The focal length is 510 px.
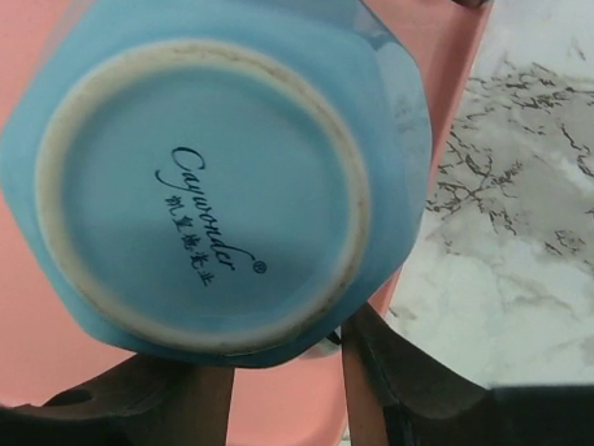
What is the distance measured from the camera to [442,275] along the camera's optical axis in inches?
8.08

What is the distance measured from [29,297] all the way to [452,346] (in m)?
0.177

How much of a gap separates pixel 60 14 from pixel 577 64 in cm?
17.3

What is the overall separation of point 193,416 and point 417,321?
0.460 ft

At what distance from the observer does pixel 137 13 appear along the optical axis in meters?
0.073

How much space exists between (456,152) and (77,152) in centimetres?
14.2

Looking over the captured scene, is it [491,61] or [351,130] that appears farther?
[491,61]

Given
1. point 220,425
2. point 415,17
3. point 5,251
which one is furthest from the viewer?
point 5,251

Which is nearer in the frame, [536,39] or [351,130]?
[351,130]

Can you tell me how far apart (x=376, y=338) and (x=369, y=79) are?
0.165ft

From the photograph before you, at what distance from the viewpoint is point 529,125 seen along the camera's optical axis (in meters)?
0.182

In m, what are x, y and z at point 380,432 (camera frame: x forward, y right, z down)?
(0.067, 0.011, 0.028)

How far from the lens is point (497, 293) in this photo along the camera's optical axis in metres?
0.209

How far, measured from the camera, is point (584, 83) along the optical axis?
0.176 meters

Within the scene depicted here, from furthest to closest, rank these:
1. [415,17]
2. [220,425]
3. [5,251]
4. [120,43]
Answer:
[5,251], [415,17], [220,425], [120,43]

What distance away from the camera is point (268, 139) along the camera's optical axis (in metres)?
0.079

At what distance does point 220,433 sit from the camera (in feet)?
0.383

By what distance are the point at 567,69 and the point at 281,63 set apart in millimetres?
143

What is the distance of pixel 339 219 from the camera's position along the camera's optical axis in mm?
84

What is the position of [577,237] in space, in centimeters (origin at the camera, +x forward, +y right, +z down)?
(19.9, 11.2, 0.6)

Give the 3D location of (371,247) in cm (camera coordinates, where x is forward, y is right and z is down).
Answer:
(8.7, 1.3, 0.4)

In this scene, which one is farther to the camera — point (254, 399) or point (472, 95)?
point (254, 399)

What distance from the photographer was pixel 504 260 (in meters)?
0.203
